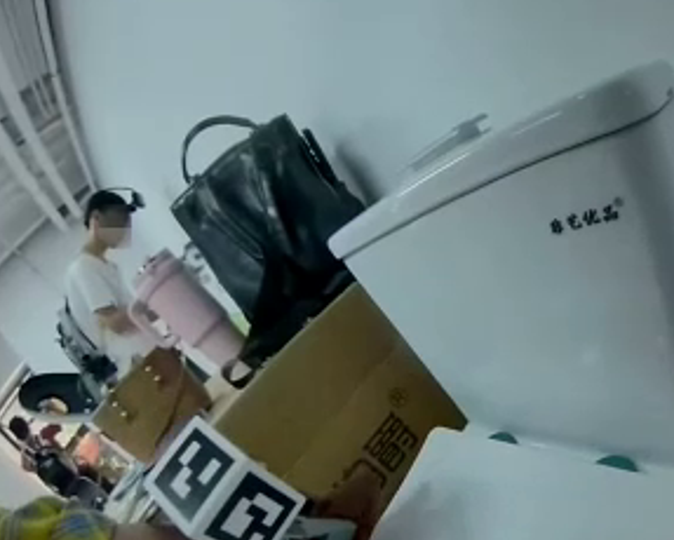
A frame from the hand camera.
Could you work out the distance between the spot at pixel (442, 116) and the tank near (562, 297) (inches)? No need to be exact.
~13 in.
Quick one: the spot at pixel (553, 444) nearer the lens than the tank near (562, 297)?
No.
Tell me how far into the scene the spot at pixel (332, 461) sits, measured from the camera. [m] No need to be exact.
~0.49 m.
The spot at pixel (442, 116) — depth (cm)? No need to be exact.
~47 cm.
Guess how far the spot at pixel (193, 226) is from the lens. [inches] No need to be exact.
~25 in.
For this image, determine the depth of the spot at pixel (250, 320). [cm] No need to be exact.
~64 cm.
